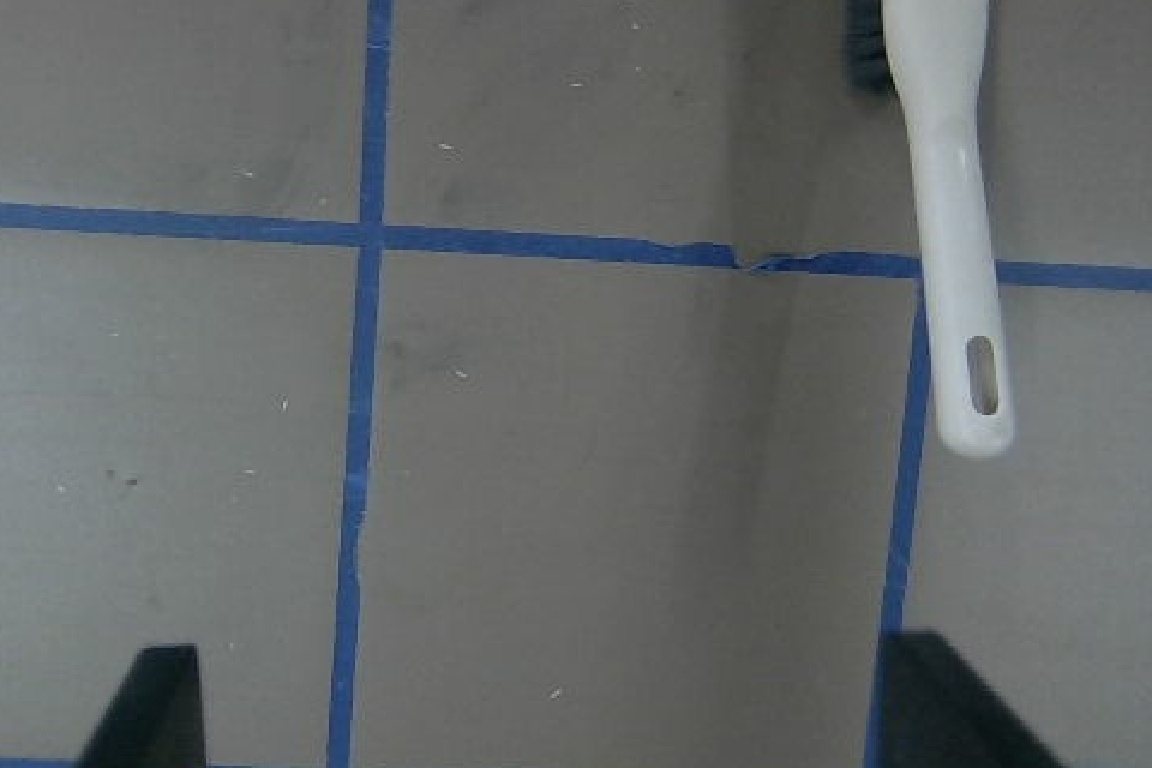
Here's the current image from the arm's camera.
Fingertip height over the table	30.6 centimeters.
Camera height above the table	45.7 centimeters.
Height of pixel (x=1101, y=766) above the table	0.0 centimeters.
